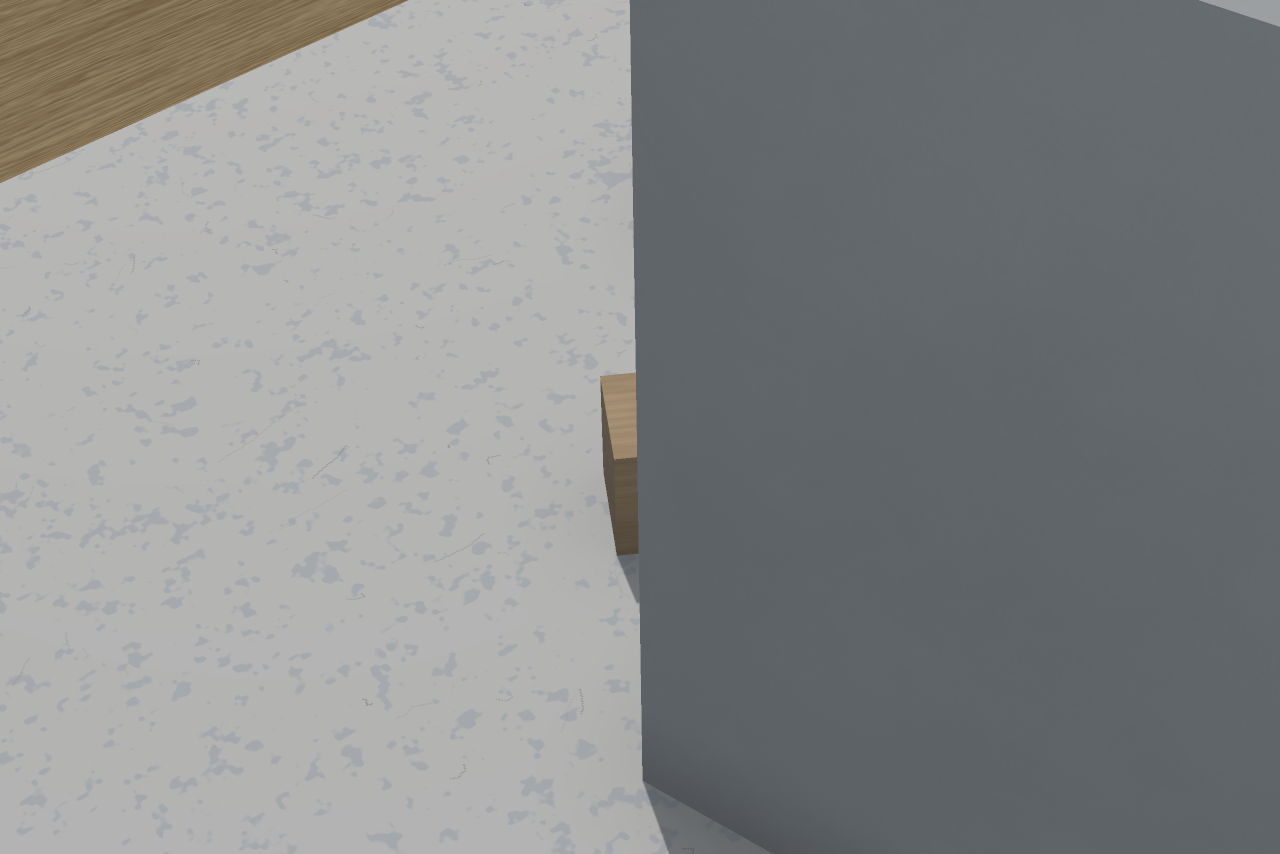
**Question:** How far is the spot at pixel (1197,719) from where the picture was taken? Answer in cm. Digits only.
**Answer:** 44.7

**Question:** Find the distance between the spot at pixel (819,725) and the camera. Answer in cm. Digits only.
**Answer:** 53.4

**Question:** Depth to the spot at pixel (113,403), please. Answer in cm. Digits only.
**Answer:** 72.4

